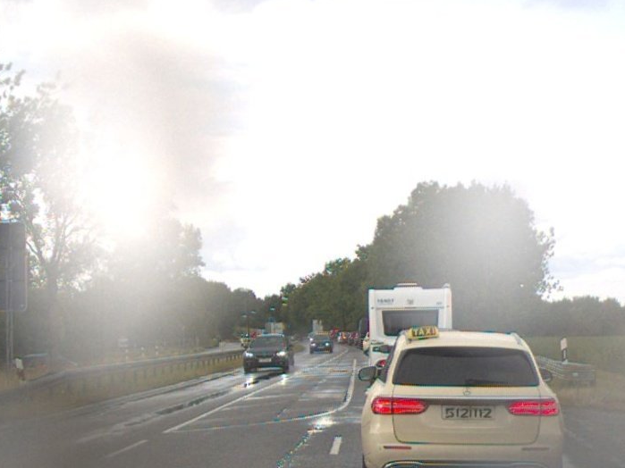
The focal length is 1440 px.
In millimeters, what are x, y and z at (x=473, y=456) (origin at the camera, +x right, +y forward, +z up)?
(1353, 12056, -1796)

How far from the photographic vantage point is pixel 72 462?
17588 millimetres

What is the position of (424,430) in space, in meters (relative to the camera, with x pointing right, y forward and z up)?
(0.95, 12.16, -1.60)

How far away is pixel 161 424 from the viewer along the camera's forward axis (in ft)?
82.4

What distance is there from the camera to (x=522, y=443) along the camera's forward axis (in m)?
12.1

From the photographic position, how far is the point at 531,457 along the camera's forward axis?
12.0m

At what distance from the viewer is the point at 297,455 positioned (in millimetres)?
17653

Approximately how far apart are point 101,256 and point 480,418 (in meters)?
48.5

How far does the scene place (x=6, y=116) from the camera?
48392mm

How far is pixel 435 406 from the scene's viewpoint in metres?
12.2

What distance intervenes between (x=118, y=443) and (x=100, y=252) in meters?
41.3

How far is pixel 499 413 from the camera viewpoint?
479 inches

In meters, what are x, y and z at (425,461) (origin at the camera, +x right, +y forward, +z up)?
(0.95, 12.10, -1.84)

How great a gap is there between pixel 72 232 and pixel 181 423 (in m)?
38.0

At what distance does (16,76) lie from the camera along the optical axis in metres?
45.2
